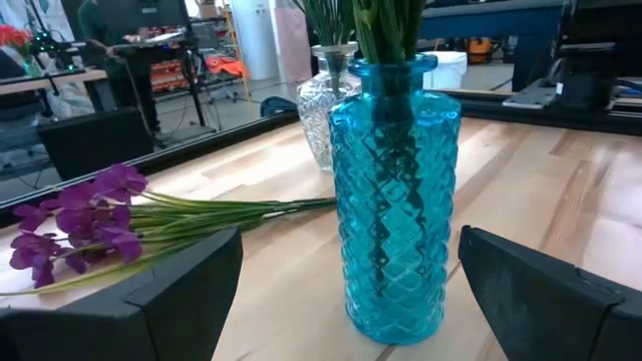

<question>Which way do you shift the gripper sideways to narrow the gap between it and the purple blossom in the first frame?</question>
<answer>Left</answer>
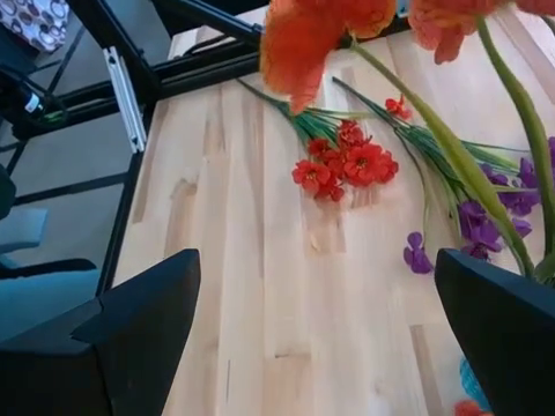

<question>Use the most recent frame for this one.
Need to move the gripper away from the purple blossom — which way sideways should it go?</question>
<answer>Left</answer>
